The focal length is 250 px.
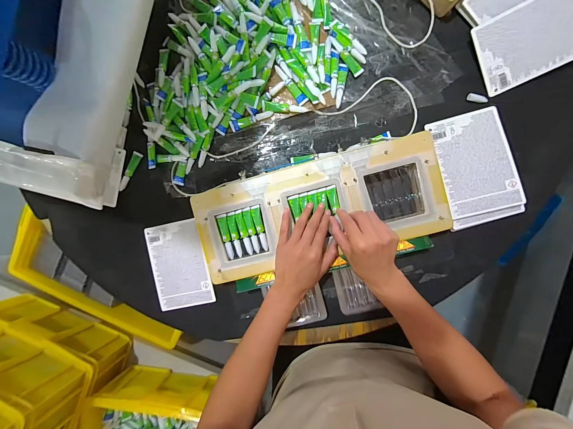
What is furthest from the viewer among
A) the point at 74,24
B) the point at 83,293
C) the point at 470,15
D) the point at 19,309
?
the point at 83,293

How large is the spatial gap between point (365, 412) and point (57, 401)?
0.630 metres

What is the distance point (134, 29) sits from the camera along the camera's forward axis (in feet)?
1.122

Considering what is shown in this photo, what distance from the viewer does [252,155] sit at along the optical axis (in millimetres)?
480

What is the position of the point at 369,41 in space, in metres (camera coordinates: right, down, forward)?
(0.147, -0.307, 0.446)

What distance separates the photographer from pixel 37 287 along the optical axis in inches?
30.06

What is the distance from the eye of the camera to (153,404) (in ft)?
1.939

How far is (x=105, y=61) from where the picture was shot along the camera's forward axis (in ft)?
1.087

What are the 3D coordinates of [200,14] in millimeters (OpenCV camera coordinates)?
(-155, -363, 456)

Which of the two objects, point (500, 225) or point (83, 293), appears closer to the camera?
point (500, 225)

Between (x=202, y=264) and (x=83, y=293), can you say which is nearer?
(x=202, y=264)

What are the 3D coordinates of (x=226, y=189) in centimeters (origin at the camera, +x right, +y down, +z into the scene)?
(-10.6, -4.4, 44.5)

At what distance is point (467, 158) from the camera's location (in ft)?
1.392

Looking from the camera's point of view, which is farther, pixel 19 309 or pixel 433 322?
pixel 19 309

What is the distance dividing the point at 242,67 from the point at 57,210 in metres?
0.454

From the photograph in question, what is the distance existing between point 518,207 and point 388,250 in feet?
0.824

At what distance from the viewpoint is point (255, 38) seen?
1.412ft

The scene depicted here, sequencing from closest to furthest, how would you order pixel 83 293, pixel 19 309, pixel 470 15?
pixel 470 15
pixel 19 309
pixel 83 293

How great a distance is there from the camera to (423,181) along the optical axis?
16.47 inches

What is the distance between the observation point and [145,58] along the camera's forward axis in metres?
0.477

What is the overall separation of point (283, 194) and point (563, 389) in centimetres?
60.2

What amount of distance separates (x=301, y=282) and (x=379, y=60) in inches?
16.19

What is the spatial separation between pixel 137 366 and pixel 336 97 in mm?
857
